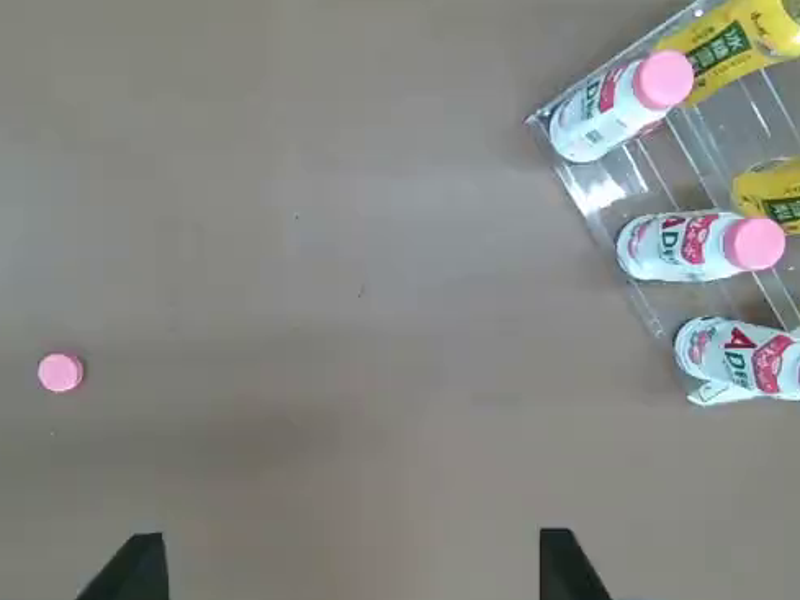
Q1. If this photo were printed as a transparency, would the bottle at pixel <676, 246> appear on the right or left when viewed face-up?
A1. right

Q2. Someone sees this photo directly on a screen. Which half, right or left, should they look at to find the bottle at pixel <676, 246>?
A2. right

